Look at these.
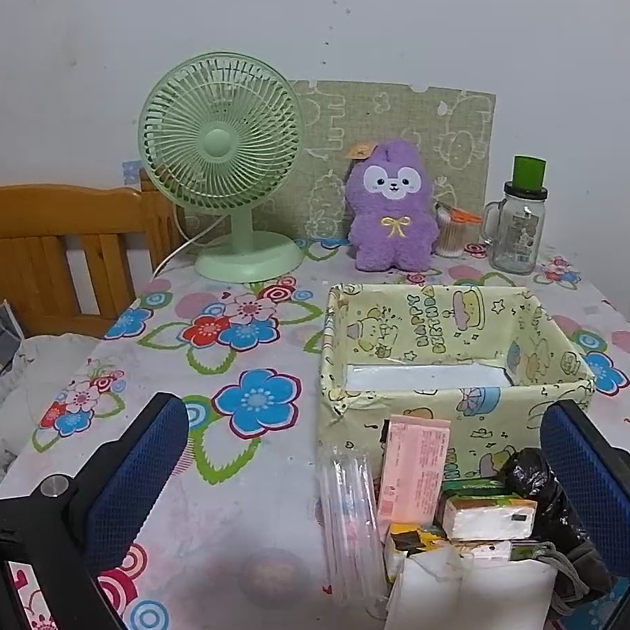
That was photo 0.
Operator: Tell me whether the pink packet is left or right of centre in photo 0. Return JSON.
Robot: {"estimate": "right"}
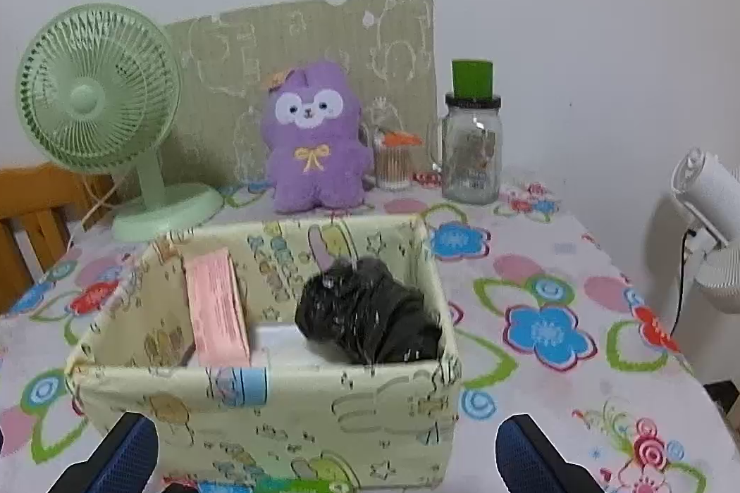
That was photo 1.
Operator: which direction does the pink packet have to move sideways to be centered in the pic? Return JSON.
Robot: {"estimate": "right"}
